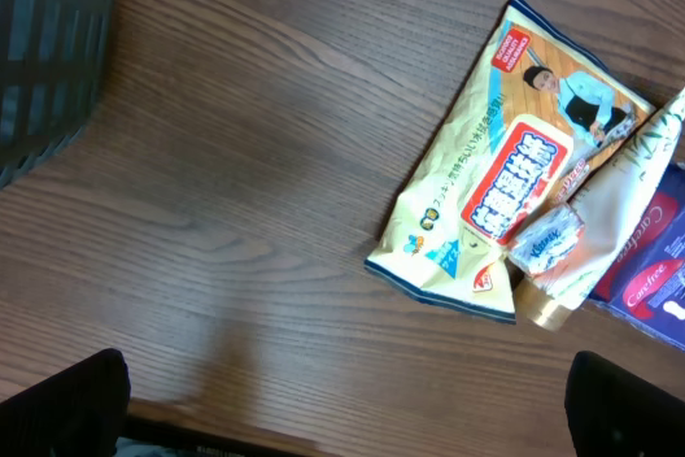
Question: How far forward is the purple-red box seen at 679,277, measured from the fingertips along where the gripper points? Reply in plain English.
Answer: The forward offset of the purple-red box seen at 679,277 from the gripper's fingertips along the gripper's pointing direction is 23 cm.

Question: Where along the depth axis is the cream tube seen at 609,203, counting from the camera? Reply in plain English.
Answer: The cream tube seen at 609,203 sits 33 cm from the camera.

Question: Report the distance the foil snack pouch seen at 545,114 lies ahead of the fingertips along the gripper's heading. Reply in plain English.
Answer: The along-axis distance from the fingertips to the foil snack pouch seen at 545,114 works out to 26 cm.

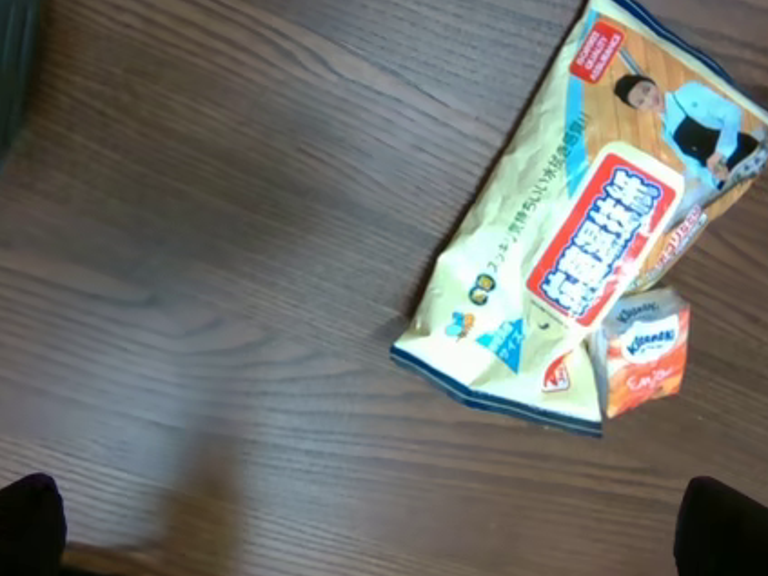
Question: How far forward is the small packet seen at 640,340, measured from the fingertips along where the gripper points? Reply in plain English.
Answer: The forward offset of the small packet seen at 640,340 from the gripper's fingertips along the gripper's pointing direction is 23 cm.

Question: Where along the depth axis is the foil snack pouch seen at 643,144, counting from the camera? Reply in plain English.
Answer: The foil snack pouch seen at 643,144 sits 32 cm from the camera.

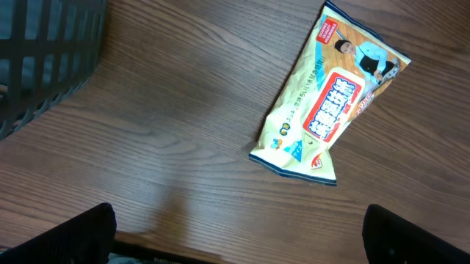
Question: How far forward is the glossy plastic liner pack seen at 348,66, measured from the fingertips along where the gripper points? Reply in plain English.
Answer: The forward offset of the glossy plastic liner pack seen at 348,66 from the gripper's fingertips along the gripper's pointing direction is 24 cm.

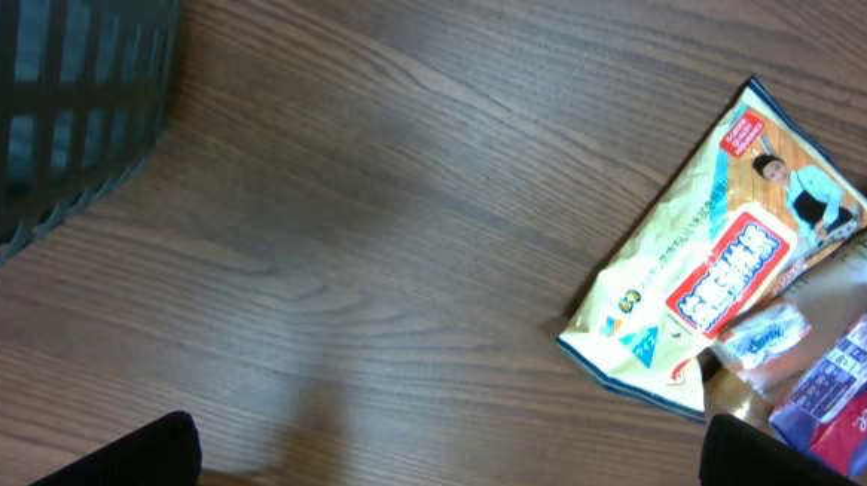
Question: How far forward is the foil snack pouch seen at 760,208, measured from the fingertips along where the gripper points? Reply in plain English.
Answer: The forward offset of the foil snack pouch seen at 760,208 from the gripper's fingertips along the gripper's pointing direction is 24 cm.

